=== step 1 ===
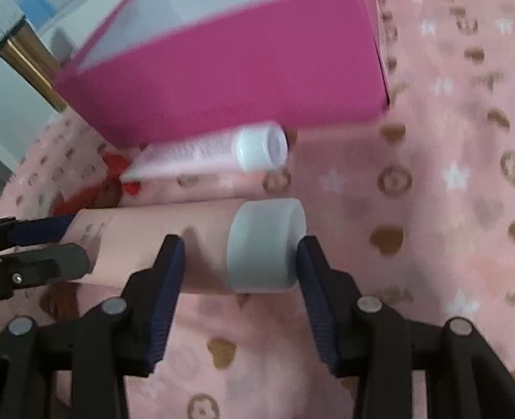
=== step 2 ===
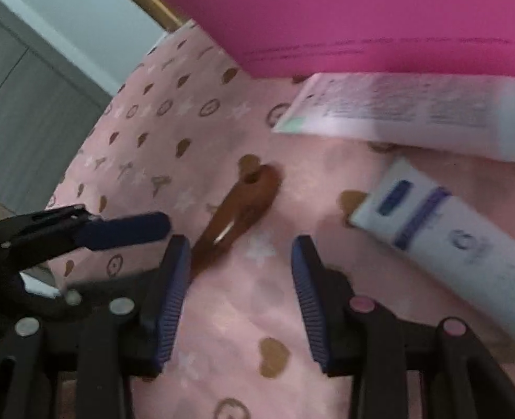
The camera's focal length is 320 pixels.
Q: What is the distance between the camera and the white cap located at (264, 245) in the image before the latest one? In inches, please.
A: 4.6
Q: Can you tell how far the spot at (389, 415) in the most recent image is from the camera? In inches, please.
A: 1.9
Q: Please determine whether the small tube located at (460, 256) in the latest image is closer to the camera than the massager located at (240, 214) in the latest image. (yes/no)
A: Yes.
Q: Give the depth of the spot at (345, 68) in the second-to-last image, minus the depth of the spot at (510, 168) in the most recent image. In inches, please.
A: 2.7
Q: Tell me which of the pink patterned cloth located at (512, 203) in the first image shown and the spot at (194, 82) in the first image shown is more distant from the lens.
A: spot at (194, 82) in the first image shown
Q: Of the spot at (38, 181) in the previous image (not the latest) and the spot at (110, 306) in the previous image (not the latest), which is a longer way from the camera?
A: spot at (38, 181) in the previous image (not the latest)
